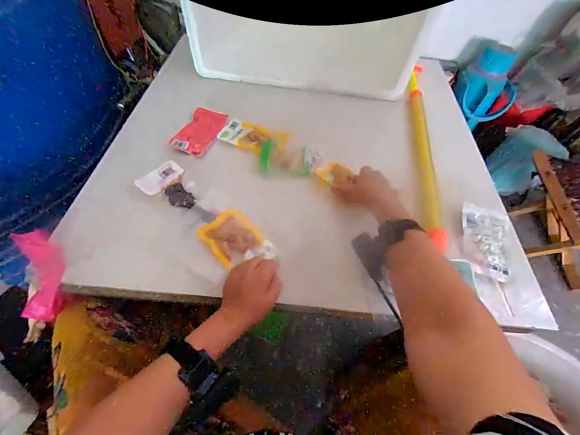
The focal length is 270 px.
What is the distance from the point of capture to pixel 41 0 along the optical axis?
0.664m

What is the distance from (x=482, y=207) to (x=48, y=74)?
3.464ft

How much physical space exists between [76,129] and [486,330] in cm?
104.8

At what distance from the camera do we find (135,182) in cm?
48.1

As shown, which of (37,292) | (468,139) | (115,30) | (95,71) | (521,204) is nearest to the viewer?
(37,292)

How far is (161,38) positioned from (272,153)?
0.917 m

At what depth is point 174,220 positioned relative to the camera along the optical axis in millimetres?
458

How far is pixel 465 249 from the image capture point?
474 mm

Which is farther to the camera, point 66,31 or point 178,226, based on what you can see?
point 66,31

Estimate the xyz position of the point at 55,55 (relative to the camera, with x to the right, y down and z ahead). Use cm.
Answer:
(-61.5, -42.5, 71.5)

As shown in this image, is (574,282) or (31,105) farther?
(574,282)

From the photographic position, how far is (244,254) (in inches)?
17.27

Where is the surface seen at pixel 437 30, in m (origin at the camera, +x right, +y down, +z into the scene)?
(0.657, -0.833, 1.213)

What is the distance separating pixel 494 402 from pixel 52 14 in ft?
3.740

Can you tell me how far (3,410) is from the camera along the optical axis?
0.387 m

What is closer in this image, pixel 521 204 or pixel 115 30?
pixel 115 30

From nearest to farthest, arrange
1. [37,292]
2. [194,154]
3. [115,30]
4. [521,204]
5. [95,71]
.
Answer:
1. [37,292]
2. [194,154]
3. [95,71]
4. [115,30]
5. [521,204]

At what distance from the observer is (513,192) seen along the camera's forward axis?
41.34 inches

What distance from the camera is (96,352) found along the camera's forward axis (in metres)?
0.384

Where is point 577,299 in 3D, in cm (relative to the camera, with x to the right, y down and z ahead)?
(100.4, 28.6, 95.4)

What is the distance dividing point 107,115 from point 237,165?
2.118ft

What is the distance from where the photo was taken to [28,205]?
2.377 feet

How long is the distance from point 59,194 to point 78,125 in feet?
0.695
